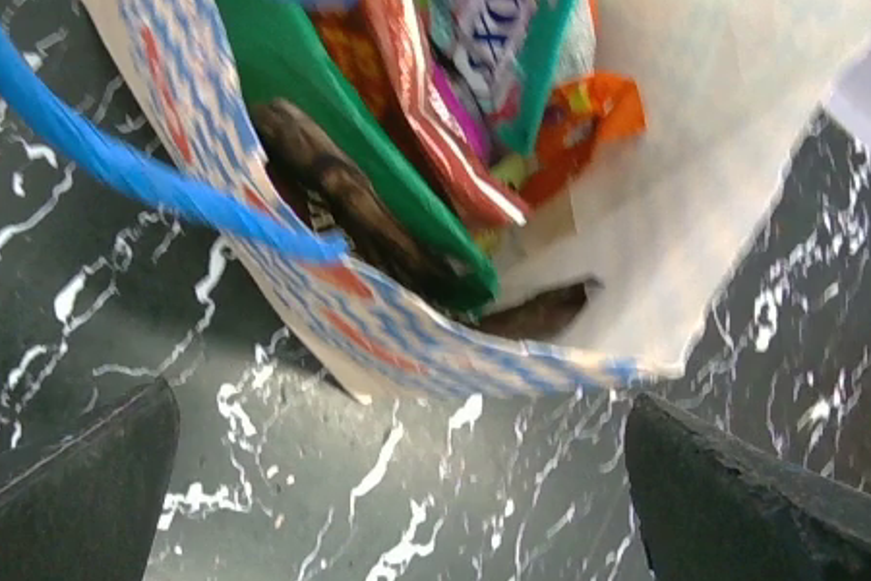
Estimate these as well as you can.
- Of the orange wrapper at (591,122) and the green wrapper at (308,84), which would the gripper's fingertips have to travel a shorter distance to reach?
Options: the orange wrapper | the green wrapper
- the green wrapper
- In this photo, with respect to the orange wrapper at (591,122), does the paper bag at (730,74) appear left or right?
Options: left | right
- right
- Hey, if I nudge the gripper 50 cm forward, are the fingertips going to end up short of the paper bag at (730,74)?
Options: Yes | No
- No
